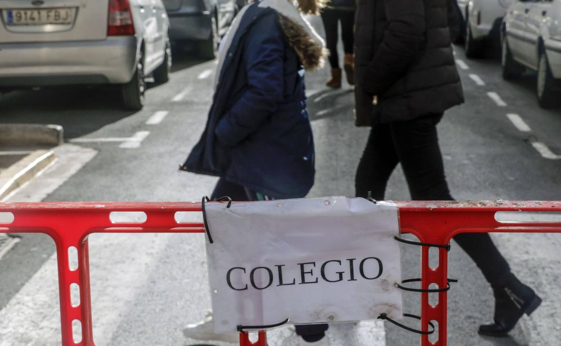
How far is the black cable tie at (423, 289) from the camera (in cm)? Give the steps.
Edge pixels: (396, 285), (450, 285)
Physical size ≈ 15.5 cm
Apparent size = 450 − 396 = 54 px
Focal length ≈ 830 px
Distance from the camera = focal length × physical size ÷ apparent size = 830 × 15.5 ÷ 54 = 238.2 cm
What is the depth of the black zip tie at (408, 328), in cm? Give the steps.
Edge pixels: (381, 314), (434, 331)
Physical size ≈ 16.6 cm
Apparent size = √((434 − 381)² + (331 − 314)²) = 56 px
Distance from the camera = focal length × physical size ÷ apparent size = 830 × 16.6 ÷ 56 = 246.0 cm
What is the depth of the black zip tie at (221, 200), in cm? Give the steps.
Edge pixels: (212, 199), (229, 207)
Physical size ≈ 5.4 cm
Apparent size = √((229 − 212)² + (207 − 199)²) = 19 px
Distance from the camera = focal length × physical size ÷ apparent size = 830 × 5.4 ÷ 19 = 235.9 cm
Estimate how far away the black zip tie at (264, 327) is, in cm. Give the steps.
Edge pixels: (236, 329), (288, 321)
Physical size ≈ 15.2 cm
Apparent size = √((288 − 236)² + (329 − 321)²) = 53 px
Distance from the camera = focal length × physical size ÷ apparent size = 830 × 15.2 ÷ 53 = 238.0 cm
